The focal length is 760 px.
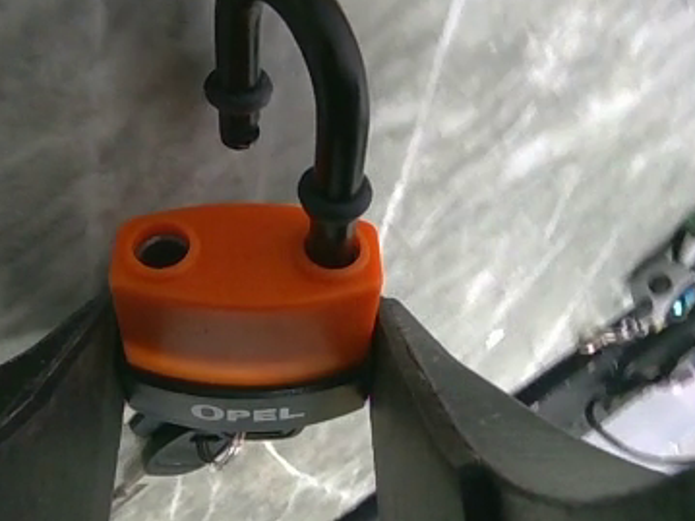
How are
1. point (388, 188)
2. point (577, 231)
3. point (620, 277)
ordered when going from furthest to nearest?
point (620, 277)
point (577, 231)
point (388, 188)

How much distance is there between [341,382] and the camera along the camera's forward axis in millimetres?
124

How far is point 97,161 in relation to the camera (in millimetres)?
121

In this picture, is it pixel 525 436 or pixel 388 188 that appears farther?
pixel 388 188

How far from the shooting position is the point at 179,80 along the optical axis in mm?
120

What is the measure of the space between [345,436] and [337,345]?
6.41 inches

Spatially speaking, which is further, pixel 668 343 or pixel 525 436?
pixel 668 343

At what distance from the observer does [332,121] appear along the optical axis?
0.094 meters

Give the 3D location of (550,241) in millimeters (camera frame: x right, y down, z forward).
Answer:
(67, -7, 258)

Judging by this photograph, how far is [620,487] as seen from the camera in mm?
63

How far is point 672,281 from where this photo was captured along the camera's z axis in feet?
1.068

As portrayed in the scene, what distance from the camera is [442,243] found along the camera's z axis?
21.4 cm

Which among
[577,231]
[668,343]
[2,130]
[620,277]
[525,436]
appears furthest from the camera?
[668,343]

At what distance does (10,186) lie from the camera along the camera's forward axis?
0.114 meters

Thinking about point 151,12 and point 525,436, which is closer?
point 525,436

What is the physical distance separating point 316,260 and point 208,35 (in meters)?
0.040

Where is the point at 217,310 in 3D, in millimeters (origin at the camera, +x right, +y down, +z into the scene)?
(-19, 7, 111)

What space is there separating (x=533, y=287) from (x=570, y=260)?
0.67 inches

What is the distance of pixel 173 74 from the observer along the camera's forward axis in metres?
0.118

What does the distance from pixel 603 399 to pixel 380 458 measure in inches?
13.75

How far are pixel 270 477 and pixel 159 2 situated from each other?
18.7cm

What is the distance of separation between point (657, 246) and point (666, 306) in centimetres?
2.6

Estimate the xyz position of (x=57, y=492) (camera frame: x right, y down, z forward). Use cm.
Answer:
(-3.6, 2.9, 9.2)
